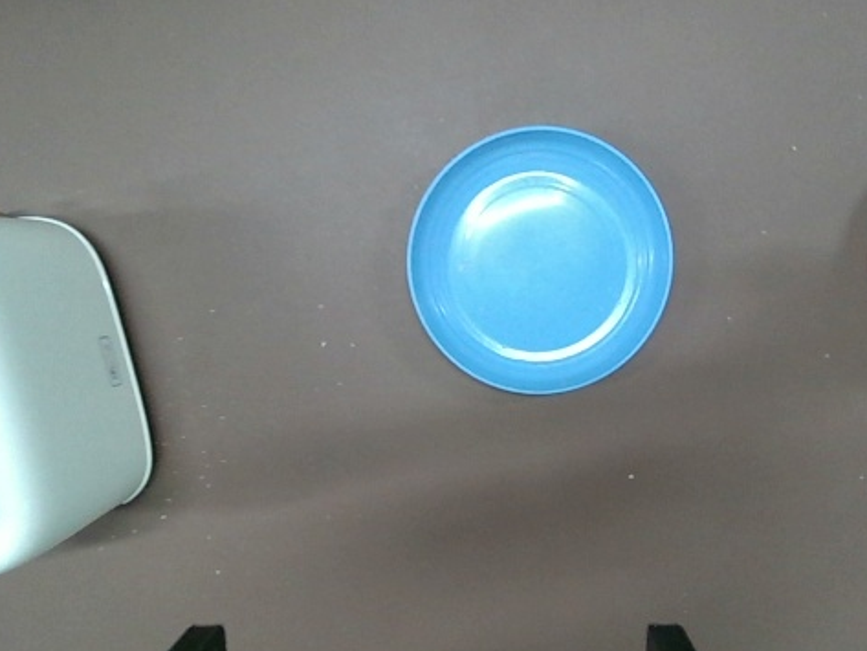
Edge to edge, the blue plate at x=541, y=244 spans 19.8 centimeters.
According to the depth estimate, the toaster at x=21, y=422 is 41.9 centimeters from the camera.
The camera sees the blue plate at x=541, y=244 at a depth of 54.5 centimeters.
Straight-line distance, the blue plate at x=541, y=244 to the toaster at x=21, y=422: 36.6 centimeters.
